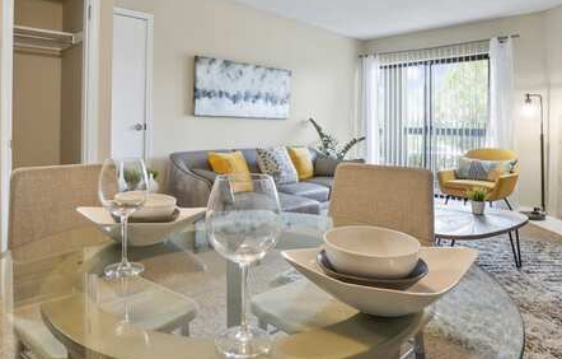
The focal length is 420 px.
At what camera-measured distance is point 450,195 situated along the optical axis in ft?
16.2

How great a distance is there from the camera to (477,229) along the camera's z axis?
311 cm

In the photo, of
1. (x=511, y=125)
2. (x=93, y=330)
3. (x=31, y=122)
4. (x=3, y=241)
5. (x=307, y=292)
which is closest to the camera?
(x=93, y=330)

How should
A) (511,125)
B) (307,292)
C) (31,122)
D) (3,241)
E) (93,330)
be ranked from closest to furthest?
(93,330), (307,292), (3,241), (31,122), (511,125)

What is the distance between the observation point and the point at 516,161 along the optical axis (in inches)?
198

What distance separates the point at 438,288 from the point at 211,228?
0.41 metres

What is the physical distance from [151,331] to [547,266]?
11.4ft

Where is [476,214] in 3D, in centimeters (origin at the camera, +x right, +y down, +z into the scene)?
(153, 27, 352)

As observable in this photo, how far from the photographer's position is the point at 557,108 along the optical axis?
5269 millimetres

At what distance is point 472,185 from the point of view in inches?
189

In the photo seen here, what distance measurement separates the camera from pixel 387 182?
165cm

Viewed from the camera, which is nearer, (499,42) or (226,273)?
(226,273)

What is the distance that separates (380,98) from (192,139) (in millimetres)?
3527

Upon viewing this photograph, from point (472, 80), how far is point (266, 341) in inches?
239

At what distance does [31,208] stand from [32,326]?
657 mm

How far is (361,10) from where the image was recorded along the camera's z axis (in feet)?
16.8

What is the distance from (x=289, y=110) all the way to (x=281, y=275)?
14.9 ft

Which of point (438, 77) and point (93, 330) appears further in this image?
point (438, 77)

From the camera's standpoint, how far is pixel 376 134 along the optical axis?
6786 millimetres

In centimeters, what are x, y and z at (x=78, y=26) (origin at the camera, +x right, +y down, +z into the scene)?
(-148, -112, 288)

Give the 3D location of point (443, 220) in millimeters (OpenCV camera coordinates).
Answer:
(1240, 310, 3412)

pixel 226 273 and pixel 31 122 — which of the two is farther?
pixel 31 122

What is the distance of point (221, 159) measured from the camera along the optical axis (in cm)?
407
